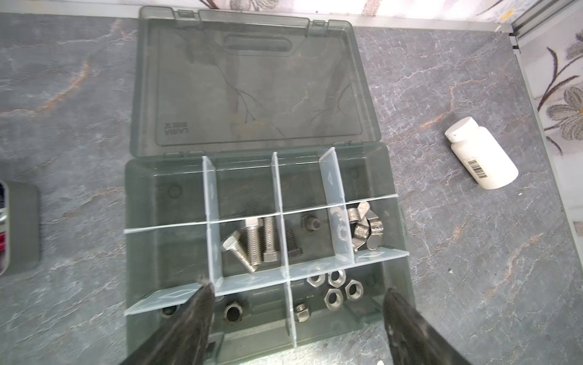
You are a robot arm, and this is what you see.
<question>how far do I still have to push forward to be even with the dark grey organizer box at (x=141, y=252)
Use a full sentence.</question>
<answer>The remaining forward travel before the fingers are even with the dark grey organizer box at (x=141, y=252) is 97 mm.</answer>
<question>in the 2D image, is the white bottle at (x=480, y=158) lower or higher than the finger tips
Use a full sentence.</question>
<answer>The white bottle at (x=480, y=158) is higher in the 2D image.</answer>
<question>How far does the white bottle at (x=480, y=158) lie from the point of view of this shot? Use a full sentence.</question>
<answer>Seen from the camera, the white bottle at (x=480, y=158) lies at a depth of 302 mm.</answer>
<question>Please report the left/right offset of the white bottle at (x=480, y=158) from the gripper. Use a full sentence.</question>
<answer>Lining my fingers up with the white bottle at (x=480, y=158) takes a sideways move of 274 mm to the right.</answer>
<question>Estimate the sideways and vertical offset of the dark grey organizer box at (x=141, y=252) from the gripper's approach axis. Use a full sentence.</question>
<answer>The in-plane displacement from the gripper axis to the dark grey organizer box at (x=141, y=252) amounts to 164 mm to the left and 73 mm down.</answer>
